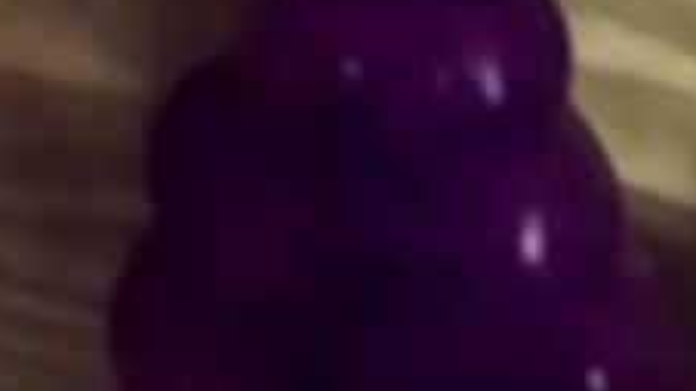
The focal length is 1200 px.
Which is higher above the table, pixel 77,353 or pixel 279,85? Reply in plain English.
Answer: It's pixel 279,85.
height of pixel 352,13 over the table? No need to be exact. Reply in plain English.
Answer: Its height is 28 mm.
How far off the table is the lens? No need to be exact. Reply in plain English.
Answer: It's 134 mm up.
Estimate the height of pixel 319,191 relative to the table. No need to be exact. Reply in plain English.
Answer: It's 35 mm up.
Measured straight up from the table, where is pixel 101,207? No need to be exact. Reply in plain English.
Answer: Its height is 0 mm.
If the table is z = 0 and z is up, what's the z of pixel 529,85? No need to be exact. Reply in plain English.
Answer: It's 28 mm up.
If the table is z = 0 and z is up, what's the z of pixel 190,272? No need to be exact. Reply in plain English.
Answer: It's 34 mm up.
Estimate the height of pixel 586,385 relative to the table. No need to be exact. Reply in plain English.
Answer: It's 45 mm up.
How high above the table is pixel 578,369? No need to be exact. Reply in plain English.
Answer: It's 44 mm up.
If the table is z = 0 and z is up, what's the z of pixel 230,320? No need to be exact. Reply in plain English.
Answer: It's 40 mm up.
